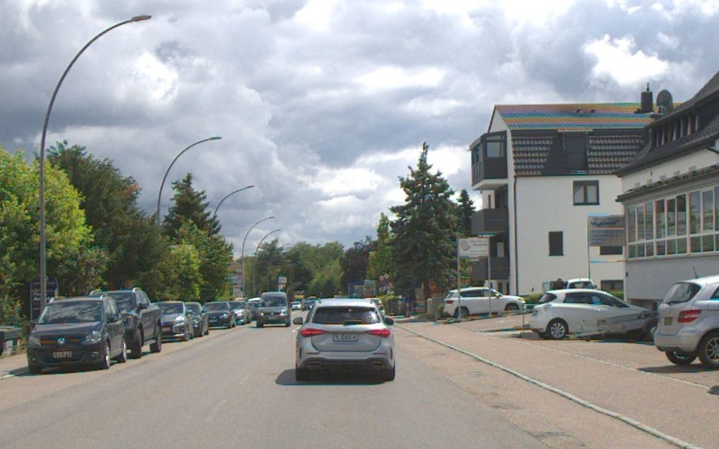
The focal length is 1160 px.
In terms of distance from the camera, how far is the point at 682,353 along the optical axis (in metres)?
21.6

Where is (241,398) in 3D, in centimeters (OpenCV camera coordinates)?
(-175, 246, 1704)

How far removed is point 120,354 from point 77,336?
294 cm

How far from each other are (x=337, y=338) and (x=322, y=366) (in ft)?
1.75

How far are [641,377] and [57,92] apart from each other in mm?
23229

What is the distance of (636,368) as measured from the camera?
20826 mm

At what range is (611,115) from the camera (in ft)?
236

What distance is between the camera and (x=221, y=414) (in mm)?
14674

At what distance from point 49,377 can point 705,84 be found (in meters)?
46.6

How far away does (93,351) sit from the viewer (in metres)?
25.6

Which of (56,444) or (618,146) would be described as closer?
(56,444)

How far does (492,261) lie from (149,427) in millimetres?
46786

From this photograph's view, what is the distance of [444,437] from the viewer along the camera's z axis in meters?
12.4

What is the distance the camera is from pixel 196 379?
69.8ft

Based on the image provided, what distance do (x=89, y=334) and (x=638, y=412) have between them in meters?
14.6

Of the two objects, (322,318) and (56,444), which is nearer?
(56,444)

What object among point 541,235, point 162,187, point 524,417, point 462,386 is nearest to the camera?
point 524,417

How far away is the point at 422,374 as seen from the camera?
72.7 feet

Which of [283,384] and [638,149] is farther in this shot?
[638,149]

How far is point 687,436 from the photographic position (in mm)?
12425

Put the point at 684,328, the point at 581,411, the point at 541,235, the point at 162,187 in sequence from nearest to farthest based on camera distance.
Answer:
the point at 581,411 → the point at 684,328 → the point at 162,187 → the point at 541,235

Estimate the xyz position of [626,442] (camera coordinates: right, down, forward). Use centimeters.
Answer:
(274, 214, 1177)

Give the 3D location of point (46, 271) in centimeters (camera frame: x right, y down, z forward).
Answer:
(-977, 141, 3631)
